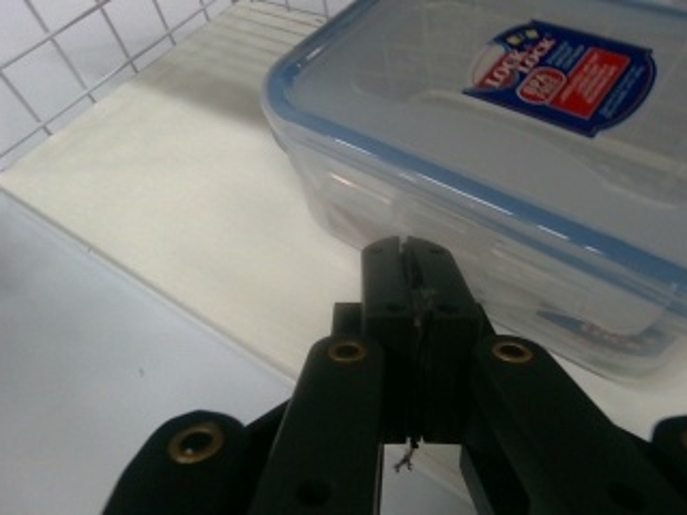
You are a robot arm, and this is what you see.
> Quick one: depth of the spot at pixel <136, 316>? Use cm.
16.4
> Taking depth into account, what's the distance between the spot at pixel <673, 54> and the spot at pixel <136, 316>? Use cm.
17.4
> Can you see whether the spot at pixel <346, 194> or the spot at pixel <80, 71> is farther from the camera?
spot at pixel <80, 71>
